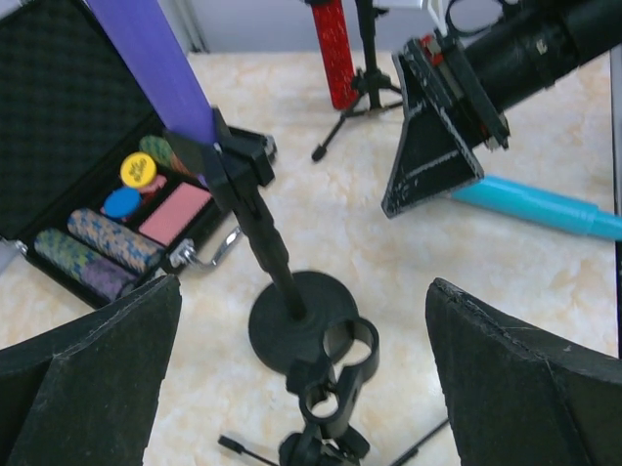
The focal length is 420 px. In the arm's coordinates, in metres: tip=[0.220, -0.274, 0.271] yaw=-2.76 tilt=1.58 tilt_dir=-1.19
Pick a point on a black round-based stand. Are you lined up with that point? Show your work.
Black round-based stand: pixel (287, 336)
Going straight down, the gripper lands at: (381, 459)
Offset right in the image ≈ -0.074 m
Offset up in the image ≈ 0.106 m
Image right, in the arm's axes = (cos(yaw), sin(yaw)) = (cos(-2.76), sin(-2.76)) = (-0.928, -0.372)
Image up, in the arm's axes = (-sin(yaw), cos(yaw)) = (0.372, -0.928)
Move = offset right * image right + offset up * image up = -0.074 * (-0.928, -0.372) + 0.106 * (0.372, -0.928) = (0.108, -0.071) m
Target = tip + move = (0.220, -0.274) + (0.108, -0.071) = (0.328, -0.345) m
Length of the move = sqrt(0.108^2 + (-0.071)^2) = 0.129 m
Lined up (within 0.02 m)? 0.129 >= 0.02, so no
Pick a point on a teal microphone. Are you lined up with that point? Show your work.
Teal microphone: pixel (503, 195)
Going straight down, the gripper lands at: (381, 459)
Offset right in the image ≈ 0.155 m
Offset up in the image ≈ 0.227 m
Image right, in the arm's axes = (cos(yaw), sin(yaw)) = (cos(-2.76), sin(-2.76)) = (-0.928, -0.372)
Image up, in the arm's axes = (-sin(yaw), cos(yaw)) = (0.372, -0.928)
Move = offset right * image right + offset up * image up = 0.155 * (-0.928, -0.372) + 0.227 * (0.372, -0.928) = (-0.059, -0.268) m
Target = tip + move = (0.220, -0.274) + (-0.059, -0.268) = (0.161, -0.542) m
Length of the move = sqrt((-0.059)^2 + (-0.268)^2) = 0.274 m
Lined up (within 0.02 m)? 0.274 >= 0.02, so no
